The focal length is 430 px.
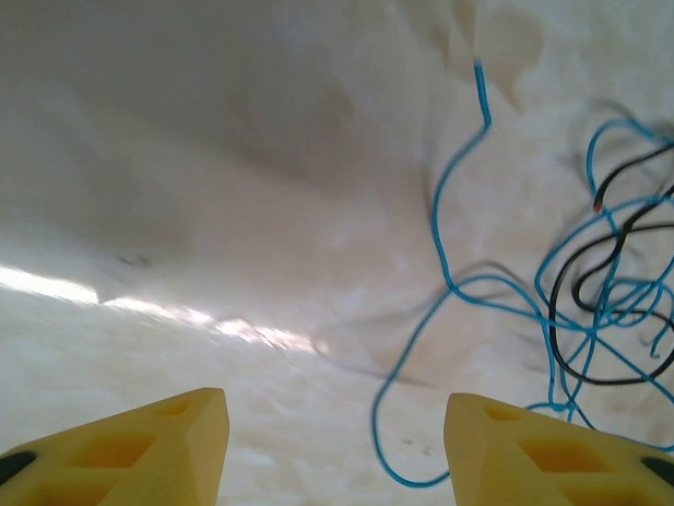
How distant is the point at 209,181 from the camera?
12.0 centimetres

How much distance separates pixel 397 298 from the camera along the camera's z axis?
0.158 meters

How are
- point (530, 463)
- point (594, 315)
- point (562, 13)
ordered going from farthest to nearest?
point (594, 315) > point (562, 13) > point (530, 463)

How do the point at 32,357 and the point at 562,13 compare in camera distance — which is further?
the point at 562,13

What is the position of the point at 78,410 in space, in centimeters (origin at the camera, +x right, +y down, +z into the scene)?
(-7.9, 4.8, 12.8)

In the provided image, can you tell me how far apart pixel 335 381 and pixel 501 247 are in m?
0.083

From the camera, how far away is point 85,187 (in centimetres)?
10.9

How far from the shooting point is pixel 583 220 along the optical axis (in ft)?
0.593

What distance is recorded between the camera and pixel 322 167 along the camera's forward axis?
0.428 ft

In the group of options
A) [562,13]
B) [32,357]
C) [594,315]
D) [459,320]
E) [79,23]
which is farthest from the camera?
[594,315]

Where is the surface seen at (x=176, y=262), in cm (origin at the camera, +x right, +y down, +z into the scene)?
(-4.7, 0.3, 12.4)

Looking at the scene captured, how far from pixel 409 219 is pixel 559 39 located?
0.261 feet

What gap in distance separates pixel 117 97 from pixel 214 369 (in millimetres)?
86

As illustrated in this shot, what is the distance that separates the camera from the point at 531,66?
0.145 m

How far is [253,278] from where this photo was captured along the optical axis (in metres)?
0.135

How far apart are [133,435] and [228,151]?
0.076m

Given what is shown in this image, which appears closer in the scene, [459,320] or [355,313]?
[355,313]

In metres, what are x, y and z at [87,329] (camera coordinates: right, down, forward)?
(-0.071, 0.022, 0.121)

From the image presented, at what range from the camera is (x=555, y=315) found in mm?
194

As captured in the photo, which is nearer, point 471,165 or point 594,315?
point 471,165

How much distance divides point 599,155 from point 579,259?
4.5cm

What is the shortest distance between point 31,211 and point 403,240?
11.0 centimetres

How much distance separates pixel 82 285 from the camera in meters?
0.117
